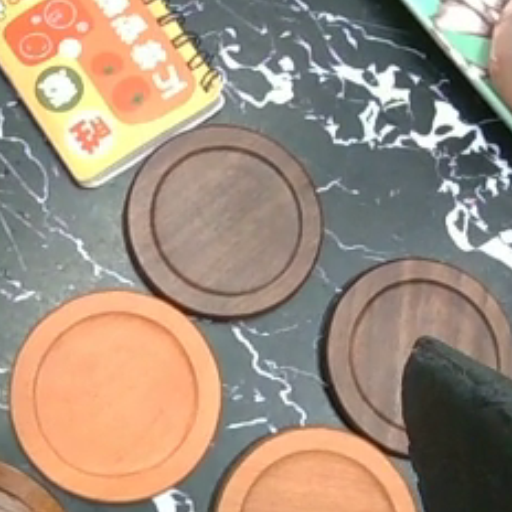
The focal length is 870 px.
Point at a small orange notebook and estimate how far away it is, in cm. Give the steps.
Location: (84, 34)
Endpoints: (22, 100), (164, 6)
Size in the image = sqrt((164 - 22)**2 + (100 - 6)**2) = 170 px
Physical size ~ 7.9 cm
Distance = focal length * physical size / size in the image = 870 * 7.9 / 170 = 40.4 cm
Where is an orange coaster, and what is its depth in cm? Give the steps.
Location: (118, 391)
Endpoints: (115, 292), (115, 502)
Size in the image = 502 - 292 = 210 px
Physical size ~ 8.7 cm
Distance = focal length * physical size / size in the image = 870 * 8.7 / 210 = 36.0 cm
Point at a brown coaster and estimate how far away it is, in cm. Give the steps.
Location: (221, 204)
Endpoints: (126, 222), (321, 222)
Size in the image = 321 - 126 = 195 px
Physical size ~ 8.8 cm
Distance = focal length * physical size / size in the image = 870 * 8.8 / 195 = 39.3 cm
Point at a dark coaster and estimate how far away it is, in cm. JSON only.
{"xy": [398, 303], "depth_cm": 38.9}
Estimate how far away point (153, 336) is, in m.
0.374
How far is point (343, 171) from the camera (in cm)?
40.7
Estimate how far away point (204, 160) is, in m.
0.394
